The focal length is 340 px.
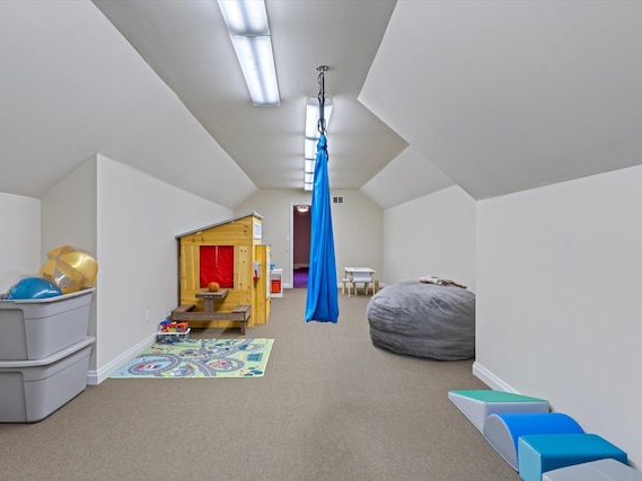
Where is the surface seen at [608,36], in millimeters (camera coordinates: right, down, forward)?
(1097, -780, 1323)

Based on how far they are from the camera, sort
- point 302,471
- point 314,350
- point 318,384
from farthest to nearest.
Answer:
1. point 314,350
2. point 318,384
3. point 302,471

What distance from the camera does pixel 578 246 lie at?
2.07 m

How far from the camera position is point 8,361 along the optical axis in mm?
2280

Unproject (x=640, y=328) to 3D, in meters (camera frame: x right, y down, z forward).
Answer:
(1.55, 0.43, 1.69)

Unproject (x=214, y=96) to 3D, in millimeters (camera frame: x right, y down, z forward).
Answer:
(-1048, -1424, 3303)

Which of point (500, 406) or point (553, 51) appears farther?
point (500, 406)

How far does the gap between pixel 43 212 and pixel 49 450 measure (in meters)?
1.95

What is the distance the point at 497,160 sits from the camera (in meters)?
2.52

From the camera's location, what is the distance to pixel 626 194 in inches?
69.7

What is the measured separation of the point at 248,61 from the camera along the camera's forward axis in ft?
8.36

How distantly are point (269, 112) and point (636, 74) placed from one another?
3096 millimetres

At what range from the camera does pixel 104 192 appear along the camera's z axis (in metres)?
3.03

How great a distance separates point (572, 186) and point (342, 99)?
2.20 m

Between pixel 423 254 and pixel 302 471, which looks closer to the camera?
pixel 302 471

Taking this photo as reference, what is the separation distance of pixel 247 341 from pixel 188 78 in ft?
9.99

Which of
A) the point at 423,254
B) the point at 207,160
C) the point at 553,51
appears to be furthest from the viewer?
the point at 423,254

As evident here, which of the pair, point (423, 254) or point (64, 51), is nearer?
point (64, 51)

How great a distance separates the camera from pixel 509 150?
232 cm

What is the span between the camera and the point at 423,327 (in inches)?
145

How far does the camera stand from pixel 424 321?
145 inches

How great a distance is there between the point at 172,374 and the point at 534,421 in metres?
2.92

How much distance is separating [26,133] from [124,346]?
7.08 ft
